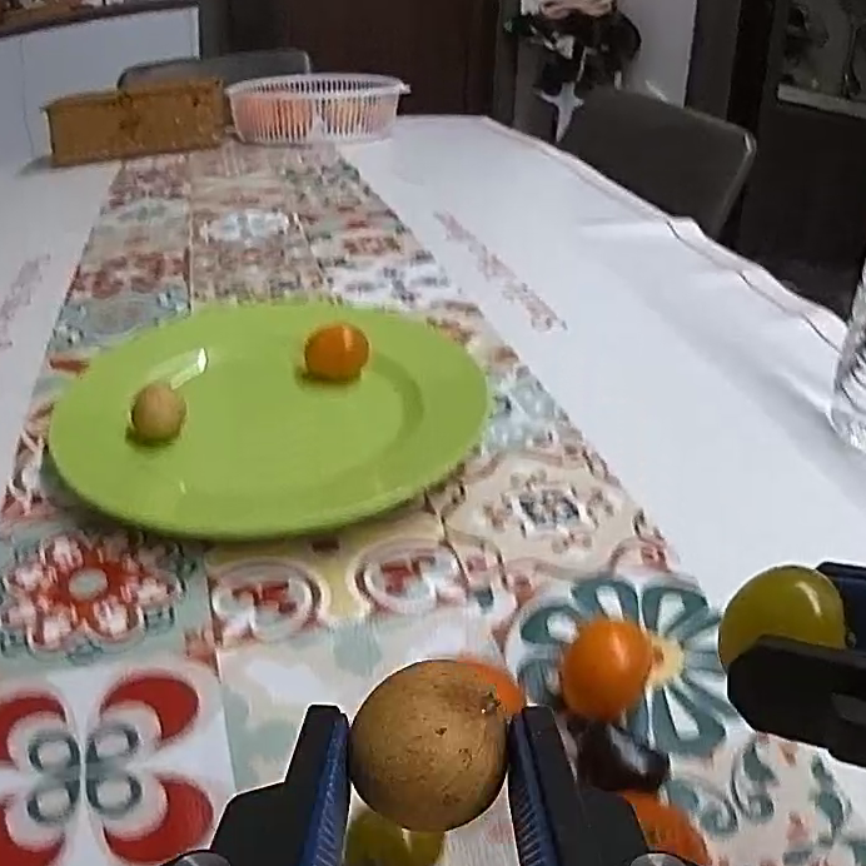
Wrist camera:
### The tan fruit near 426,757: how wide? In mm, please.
Looks like 23 mm.

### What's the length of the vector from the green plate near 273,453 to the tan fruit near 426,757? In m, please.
I get 0.263 m.

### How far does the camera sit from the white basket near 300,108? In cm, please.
Depth: 92.5 cm.

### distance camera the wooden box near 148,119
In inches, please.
The wooden box near 148,119 sits about 35.1 in away.

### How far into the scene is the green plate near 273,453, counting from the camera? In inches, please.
Looks like 13.8 in.

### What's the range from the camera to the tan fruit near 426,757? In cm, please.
Approximately 10.9 cm.

